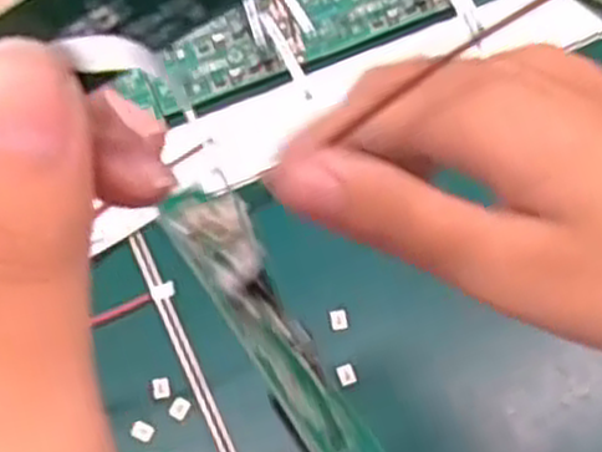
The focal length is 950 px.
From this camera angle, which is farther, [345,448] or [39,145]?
[345,448]

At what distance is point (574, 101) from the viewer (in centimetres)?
19.4

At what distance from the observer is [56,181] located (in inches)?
4.87

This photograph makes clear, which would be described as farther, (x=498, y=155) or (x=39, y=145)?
(x=498, y=155)

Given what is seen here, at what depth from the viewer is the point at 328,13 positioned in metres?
0.476

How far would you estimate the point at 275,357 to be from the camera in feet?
0.713

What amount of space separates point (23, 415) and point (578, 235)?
0.118 metres

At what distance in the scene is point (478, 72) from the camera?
0.658 feet

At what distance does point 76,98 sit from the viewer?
128 mm

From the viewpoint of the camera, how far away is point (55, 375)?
121 mm

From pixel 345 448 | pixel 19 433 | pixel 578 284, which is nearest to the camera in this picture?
pixel 19 433

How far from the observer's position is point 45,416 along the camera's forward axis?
12.0 centimetres

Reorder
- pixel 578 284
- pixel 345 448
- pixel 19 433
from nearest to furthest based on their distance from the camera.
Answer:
pixel 19 433 → pixel 578 284 → pixel 345 448

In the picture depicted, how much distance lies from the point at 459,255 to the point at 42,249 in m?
0.101

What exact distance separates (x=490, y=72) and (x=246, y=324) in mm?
78

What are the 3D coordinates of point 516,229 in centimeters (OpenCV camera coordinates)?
(4.5, 0.1, 19.5)

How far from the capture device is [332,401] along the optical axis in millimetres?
222

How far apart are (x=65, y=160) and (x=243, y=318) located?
0.322 feet

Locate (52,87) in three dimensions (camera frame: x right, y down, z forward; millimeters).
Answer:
(-32, -17, 125)

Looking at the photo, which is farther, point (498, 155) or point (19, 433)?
point (498, 155)

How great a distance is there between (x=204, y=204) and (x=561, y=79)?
0.085m

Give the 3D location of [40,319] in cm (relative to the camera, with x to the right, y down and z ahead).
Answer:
(-3.2, 1.2, 12.0)
